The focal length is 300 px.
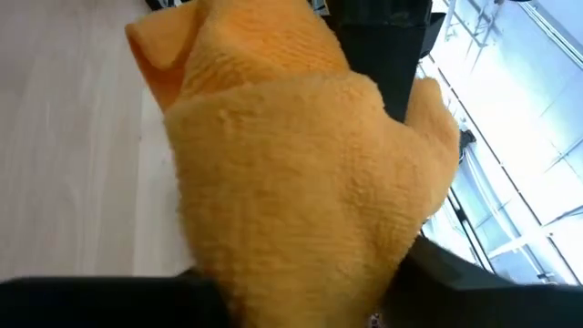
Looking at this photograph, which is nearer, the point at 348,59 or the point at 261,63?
the point at 261,63

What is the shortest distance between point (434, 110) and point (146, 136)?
0.404 meters

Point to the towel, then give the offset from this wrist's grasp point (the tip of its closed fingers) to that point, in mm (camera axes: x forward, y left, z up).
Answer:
(301,210), offset (-48, 9, 9)

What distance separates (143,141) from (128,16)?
0.220 m

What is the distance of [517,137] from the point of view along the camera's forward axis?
349.1cm

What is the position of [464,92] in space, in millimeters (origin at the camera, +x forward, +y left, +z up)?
(4111, -2411, 1028)

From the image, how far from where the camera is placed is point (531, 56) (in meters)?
3.144

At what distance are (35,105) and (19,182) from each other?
7.5 centimetres

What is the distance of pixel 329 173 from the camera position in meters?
0.064

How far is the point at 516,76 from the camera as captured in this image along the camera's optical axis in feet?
10.988

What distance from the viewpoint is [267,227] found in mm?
60

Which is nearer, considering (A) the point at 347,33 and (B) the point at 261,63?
(B) the point at 261,63

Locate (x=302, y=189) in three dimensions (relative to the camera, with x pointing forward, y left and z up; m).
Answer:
(0.062, -0.002, -0.005)

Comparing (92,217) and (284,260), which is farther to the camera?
(92,217)

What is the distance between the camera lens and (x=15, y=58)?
0.819ft

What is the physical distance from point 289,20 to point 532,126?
423.3cm

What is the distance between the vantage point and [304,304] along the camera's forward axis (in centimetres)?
6.2

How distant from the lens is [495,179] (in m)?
3.937
